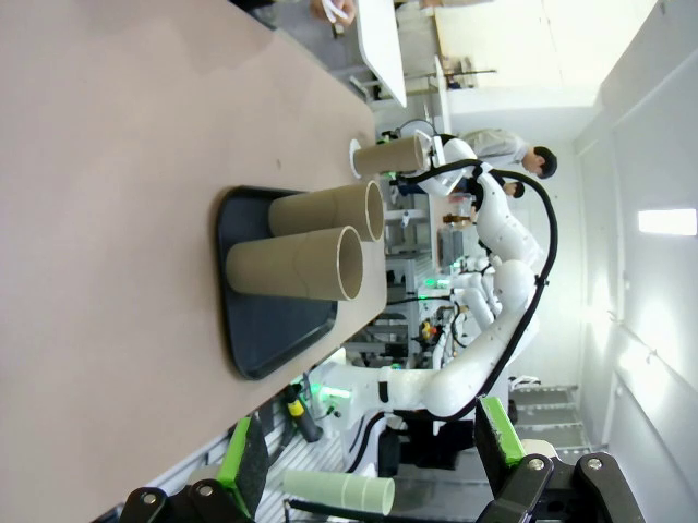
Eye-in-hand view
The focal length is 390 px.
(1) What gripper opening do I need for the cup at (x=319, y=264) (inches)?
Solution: 2.8
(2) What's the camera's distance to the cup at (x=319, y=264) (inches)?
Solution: 16.6
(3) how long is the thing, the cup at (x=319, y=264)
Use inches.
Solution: 6.8
